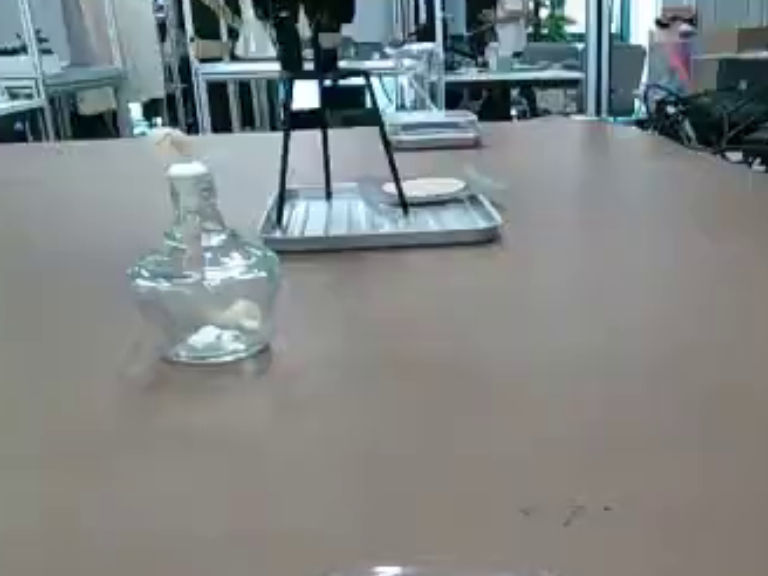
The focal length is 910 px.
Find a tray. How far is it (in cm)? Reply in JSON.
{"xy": [321, 223], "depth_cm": 76.1}
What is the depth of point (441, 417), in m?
0.401
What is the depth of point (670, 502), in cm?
32.4
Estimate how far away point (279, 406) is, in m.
0.416
